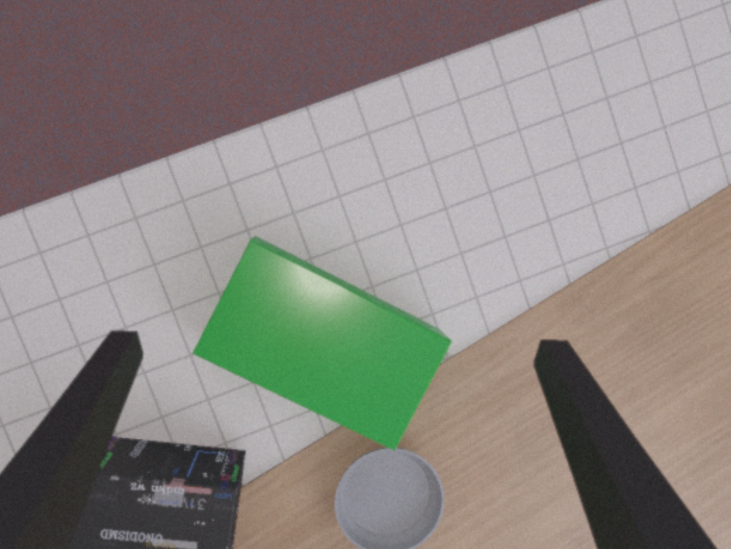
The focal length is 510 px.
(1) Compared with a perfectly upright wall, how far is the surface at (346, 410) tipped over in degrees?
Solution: about 90 degrees
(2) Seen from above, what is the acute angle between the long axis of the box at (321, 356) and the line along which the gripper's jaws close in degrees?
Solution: about 26 degrees
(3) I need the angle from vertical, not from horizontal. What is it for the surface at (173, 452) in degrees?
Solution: about 0 degrees
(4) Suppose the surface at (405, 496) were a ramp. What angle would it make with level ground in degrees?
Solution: about 0 degrees
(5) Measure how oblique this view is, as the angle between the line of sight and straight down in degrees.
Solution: about 11 degrees
